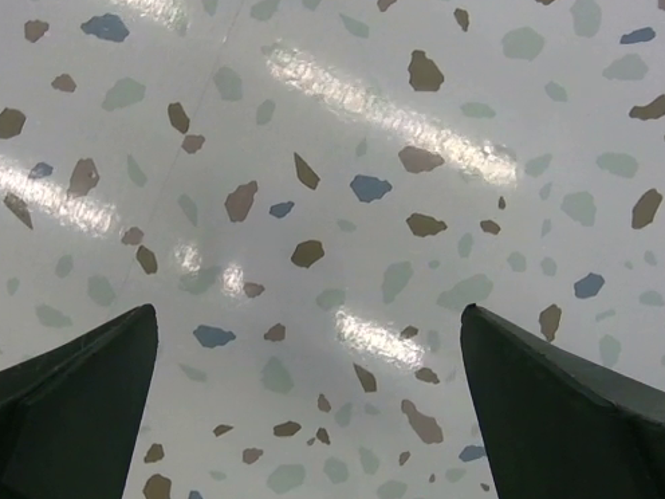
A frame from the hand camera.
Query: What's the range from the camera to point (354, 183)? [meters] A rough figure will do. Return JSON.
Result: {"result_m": 0.25}
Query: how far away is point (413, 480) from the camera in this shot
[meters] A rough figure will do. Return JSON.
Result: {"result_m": 0.28}
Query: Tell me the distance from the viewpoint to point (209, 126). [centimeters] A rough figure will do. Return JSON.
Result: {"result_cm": 23}
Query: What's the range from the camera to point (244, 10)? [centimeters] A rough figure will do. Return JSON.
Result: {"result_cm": 23}
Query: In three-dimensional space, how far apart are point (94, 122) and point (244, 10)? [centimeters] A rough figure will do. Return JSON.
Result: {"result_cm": 8}
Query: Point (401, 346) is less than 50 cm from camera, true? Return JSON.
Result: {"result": true}
